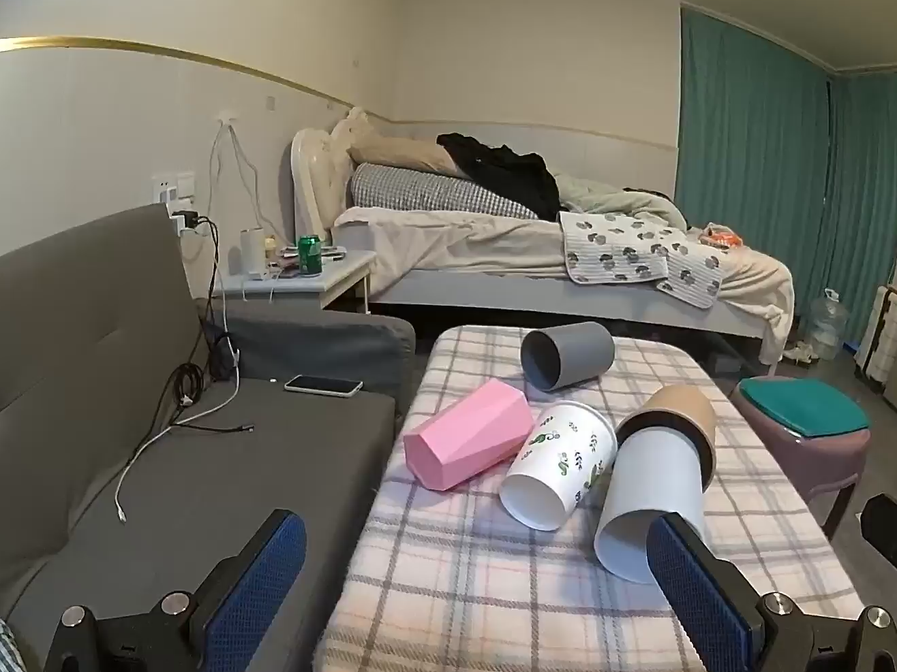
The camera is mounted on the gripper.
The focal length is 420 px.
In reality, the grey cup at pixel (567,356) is 2.8 inches wide.
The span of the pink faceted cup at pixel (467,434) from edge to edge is 2.3 inches.
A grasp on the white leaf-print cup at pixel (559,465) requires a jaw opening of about 2.3 inches.
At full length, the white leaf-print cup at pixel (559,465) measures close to 4.0 inches.
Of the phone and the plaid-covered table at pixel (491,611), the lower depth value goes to the plaid-covered table.
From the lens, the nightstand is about 44.9 inches away.
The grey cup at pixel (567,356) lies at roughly 17.7 inches from the camera.
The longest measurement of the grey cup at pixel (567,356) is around 4.6 inches.
